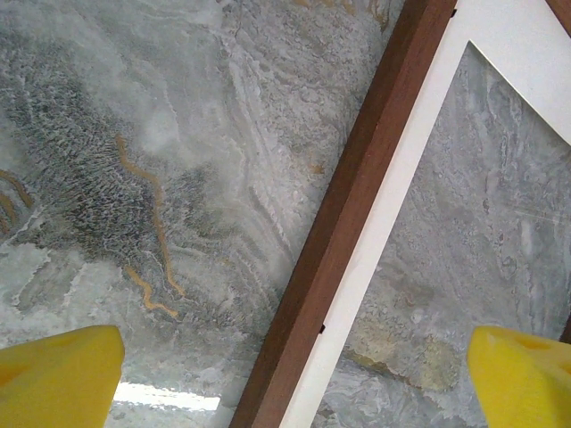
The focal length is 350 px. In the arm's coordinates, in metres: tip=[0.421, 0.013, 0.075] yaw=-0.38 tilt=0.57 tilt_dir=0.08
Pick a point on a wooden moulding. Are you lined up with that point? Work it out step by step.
Wooden moulding: pixel (421, 24)
Spot straight below the gripper: (223, 275)
Error right in the picture ≈ 0.087 m
Error up in the picture ≈ 0.103 m
Picture right, in the arm's axes = (cos(yaw), sin(yaw)) = (cos(-0.38), sin(-0.38)) = (0.929, -0.371)
Picture up, in the arm's axes = (-sin(yaw), cos(yaw)) = (0.371, 0.929)
Move = error right × picture right + error up × picture up = 0.087 × (0.929, -0.371) + 0.103 × (0.371, 0.929) = (0.119, 0.063) m
Target = tip + move = (0.421, 0.013) + (0.119, 0.063) = (0.540, 0.076) m
Distance to move = √(0.119² + 0.063²) = 0.135 m
Lined up (within 0.02 m)? 0.135 ≥ 0.02, so no
